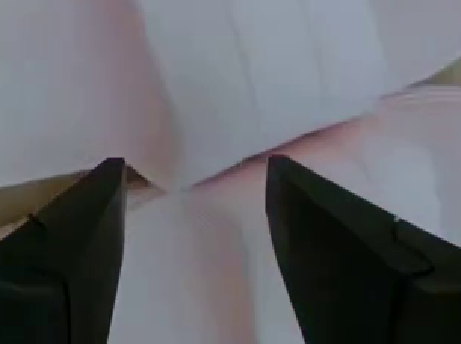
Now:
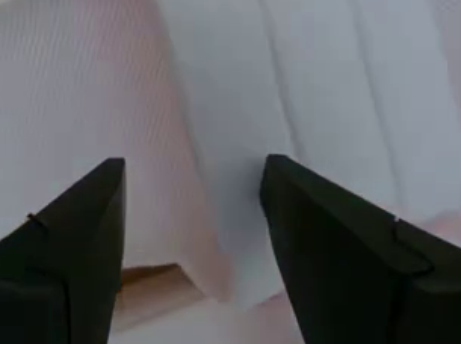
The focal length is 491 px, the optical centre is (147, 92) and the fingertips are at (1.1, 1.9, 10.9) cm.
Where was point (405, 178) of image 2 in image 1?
[331, 92]
